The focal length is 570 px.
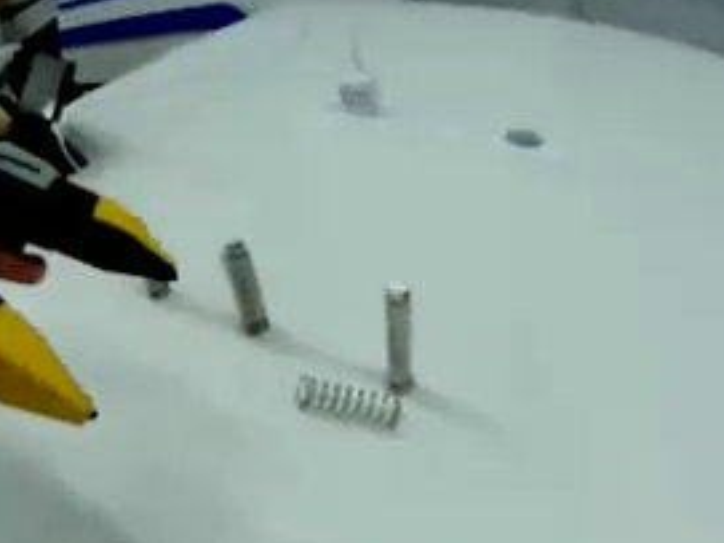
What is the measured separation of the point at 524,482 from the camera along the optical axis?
0.230 meters

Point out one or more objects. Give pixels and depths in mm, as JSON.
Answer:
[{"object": "spring", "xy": [337, 399], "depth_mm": 268}]

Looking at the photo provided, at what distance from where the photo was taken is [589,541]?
0.671 feet

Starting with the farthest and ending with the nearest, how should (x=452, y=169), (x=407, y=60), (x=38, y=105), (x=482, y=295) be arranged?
1. (x=407, y=60)
2. (x=38, y=105)
3. (x=452, y=169)
4. (x=482, y=295)

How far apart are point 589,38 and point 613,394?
725mm

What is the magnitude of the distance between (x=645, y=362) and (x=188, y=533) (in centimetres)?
25.0

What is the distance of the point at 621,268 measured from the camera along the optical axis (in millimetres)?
344

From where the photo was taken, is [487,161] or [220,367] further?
[487,161]

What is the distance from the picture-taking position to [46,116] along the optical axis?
0.527 meters

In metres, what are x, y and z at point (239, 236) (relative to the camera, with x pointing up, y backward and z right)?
(0.026, -0.400, -0.088)

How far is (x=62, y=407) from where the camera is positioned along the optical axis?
0.144m

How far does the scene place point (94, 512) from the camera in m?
0.222

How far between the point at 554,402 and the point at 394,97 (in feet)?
1.390

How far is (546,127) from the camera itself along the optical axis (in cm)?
52.0

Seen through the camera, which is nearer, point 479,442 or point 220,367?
point 479,442

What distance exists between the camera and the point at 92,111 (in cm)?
72.7

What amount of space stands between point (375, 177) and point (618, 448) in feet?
0.940

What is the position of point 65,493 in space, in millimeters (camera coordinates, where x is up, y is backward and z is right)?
(-108, -229, -140)
